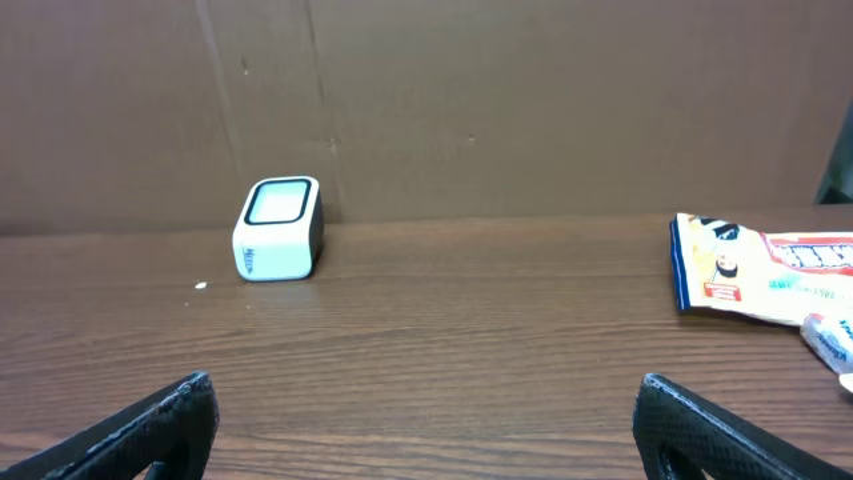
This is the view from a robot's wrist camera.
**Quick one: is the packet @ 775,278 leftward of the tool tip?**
nope

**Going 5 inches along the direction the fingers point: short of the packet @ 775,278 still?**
yep

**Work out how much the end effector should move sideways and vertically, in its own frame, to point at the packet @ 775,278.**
12.1 inches right and 4.6 inches down

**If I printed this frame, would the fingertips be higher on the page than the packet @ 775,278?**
nope

